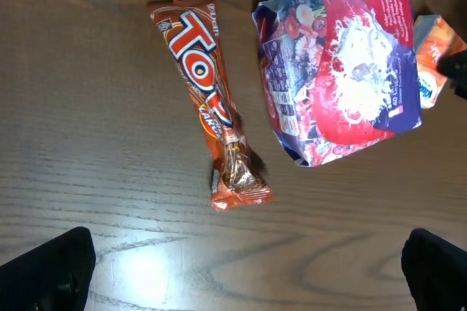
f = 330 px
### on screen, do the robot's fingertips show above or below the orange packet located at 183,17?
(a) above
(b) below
b

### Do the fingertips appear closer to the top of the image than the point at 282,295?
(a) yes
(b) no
a

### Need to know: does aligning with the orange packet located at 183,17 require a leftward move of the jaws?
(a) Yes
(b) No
a

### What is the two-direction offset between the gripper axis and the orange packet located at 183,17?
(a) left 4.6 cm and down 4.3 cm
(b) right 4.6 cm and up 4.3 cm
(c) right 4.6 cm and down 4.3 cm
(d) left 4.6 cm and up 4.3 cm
d

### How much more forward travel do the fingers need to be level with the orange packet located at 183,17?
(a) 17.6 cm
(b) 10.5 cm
a

